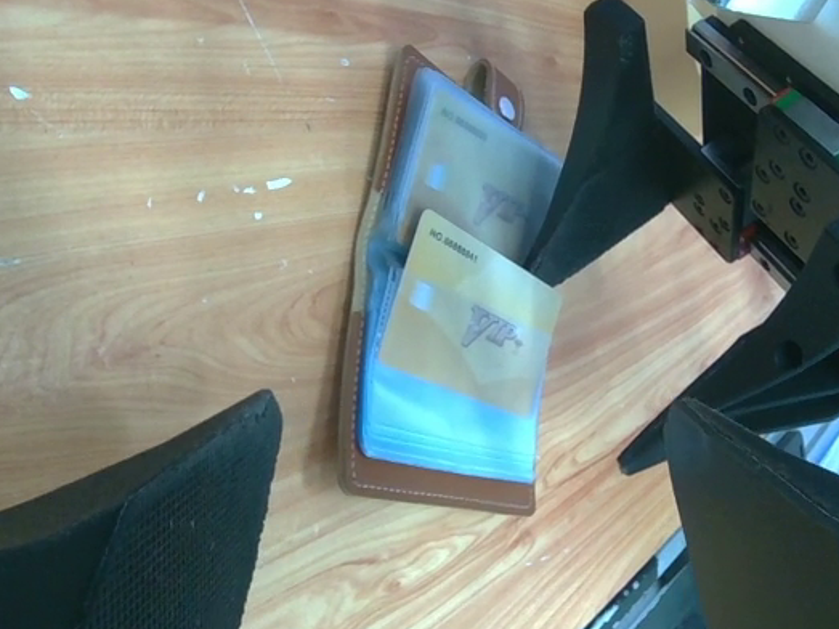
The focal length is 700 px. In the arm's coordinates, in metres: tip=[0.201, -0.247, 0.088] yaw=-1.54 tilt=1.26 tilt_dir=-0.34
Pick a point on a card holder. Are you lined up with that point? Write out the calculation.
Card holder: pixel (376, 478)
Where the gripper would land if lowered vertically: (267, 425)
Error right in the picture: about 0.033 m
Error up in the picture: about -0.015 m
Picture right, in the arm's axes = (cos(yaw), sin(yaw)) = (cos(-1.54), sin(-1.54)) = (0.031, -1.000)
Picture up, in the arm's axes = (-sin(yaw), cos(yaw)) = (1.000, 0.031)
Move = error right * picture right + error up * picture up = 0.033 * (0.031, -1.000) + (-0.015) * (1.000, 0.031) = (-0.014, -0.033) m
Goal = tip + move = (0.201, -0.247) + (-0.014, -0.033) = (0.187, -0.280) m
Distance to move = sqrt((-0.014)^2 + (-0.033)^2) = 0.036 m
Lined up (within 0.02 m)? 0.036 >= 0.02, so no
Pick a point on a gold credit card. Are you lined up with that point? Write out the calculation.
Gold credit card: pixel (475, 310)
Where the gripper would land if lowered vertically: (267, 425)
Error right in the picture: about 0.068 m
Error up in the picture: about 0.045 m
Picture right, in the arm's axes = (cos(yaw), sin(yaw)) = (cos(-1.54), sin(-1.54)) = (0.031, -1.000)
Picture up, in the arm's axes = (-sin(yaw), cos(yaw)) = (1.000, 0.031)
Move = error right * picture right + error up * picture up = 0.068 * (0.031, -1.000) + 0.045 * (1.000, 0.031) = (0.047, -0.067) m
Goal = tip + move = (0.201, -0.247) + (0.047, -0.067) = (0.248, -0.314) m
Distance to move = sqrt(0.047^2 + (-0.067)^2) = 0.082 m
Lined up (within 0.02 m)? 0.082 >= 0.02, so no
